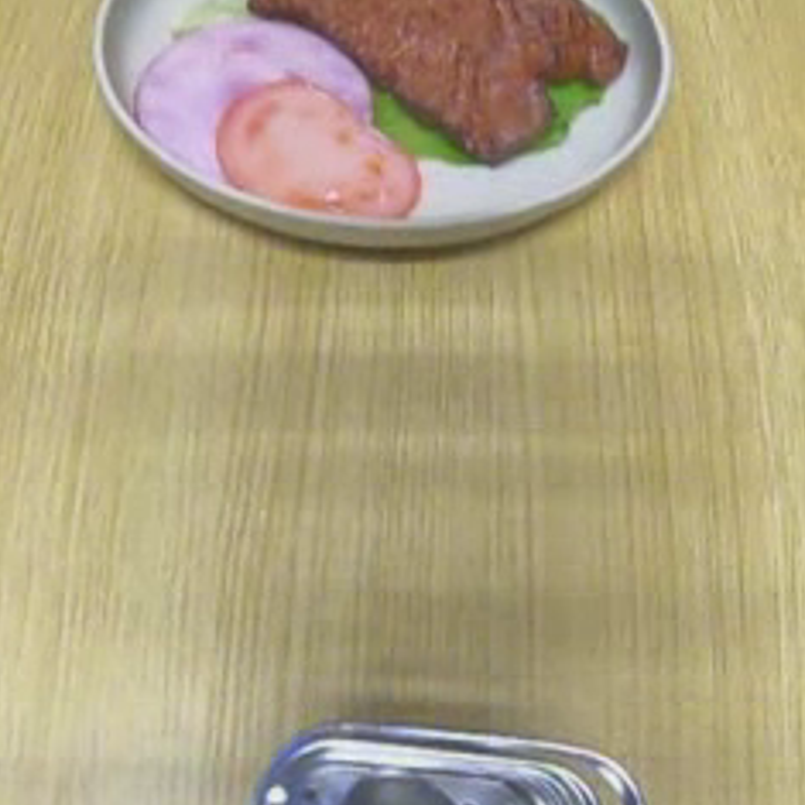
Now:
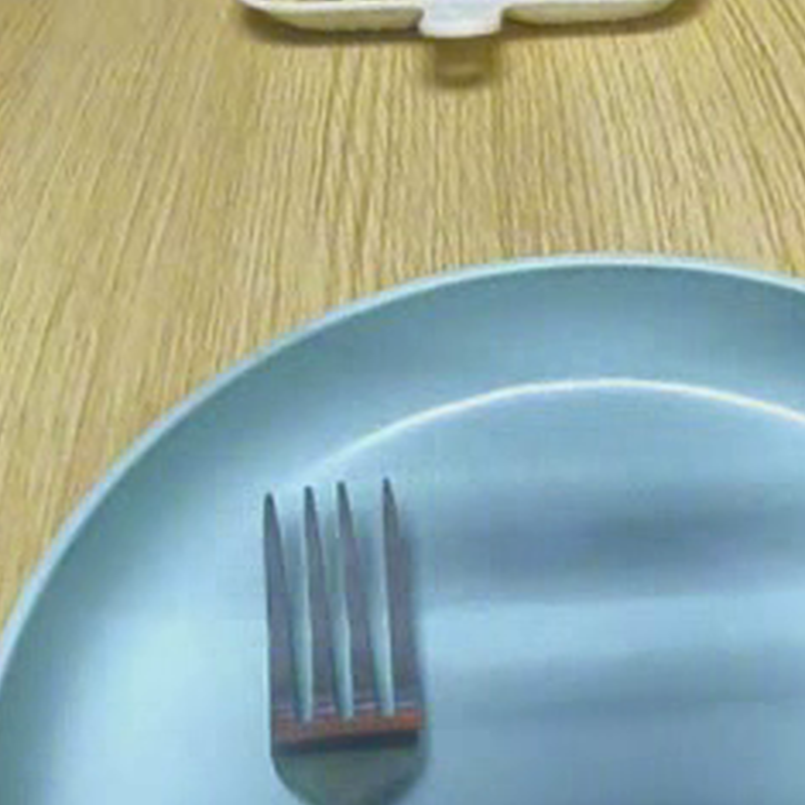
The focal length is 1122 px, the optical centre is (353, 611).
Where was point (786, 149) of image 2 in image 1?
out of view
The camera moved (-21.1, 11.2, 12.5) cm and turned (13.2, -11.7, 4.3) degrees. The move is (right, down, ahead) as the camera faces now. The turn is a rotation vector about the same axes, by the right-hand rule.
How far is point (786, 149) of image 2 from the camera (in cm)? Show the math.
Match in image 1: out of view, so can't triangulate
Depth ≈ 25.3 cm
